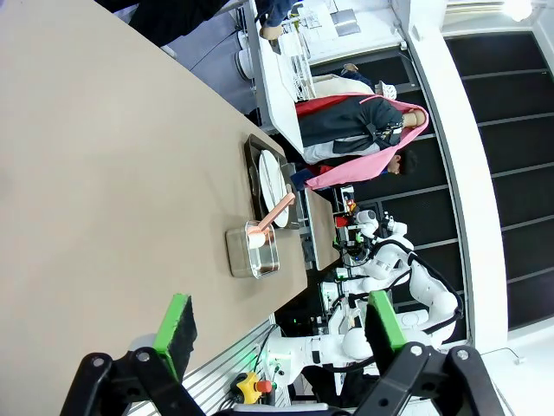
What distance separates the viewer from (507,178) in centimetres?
394.2

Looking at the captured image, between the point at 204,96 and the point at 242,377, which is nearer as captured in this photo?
the point at 204,96

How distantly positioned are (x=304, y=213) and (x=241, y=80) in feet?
6.393

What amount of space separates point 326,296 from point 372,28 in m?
4.419

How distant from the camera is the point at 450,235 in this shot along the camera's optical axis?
4.501 metres

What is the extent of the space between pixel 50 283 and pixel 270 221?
48.9 cm

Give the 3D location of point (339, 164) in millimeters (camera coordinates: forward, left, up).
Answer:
(2277, -471, 359)

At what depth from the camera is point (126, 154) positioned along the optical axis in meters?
0.422

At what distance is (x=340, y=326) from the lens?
243.7 cm

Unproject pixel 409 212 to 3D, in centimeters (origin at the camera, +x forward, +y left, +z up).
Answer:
(472.5, -212.1, 0.1)

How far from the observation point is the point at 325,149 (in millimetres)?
2162

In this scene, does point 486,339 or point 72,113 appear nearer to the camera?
point 72,113

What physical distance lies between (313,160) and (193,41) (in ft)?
4.802

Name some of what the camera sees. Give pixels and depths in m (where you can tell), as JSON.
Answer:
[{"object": "pan", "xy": [253, 251]}, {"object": "table", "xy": [105, 173], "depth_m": 0.374}]

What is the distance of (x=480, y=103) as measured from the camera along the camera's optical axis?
4.068 m

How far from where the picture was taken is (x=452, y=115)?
4.185m

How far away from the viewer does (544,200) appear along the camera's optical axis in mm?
3728
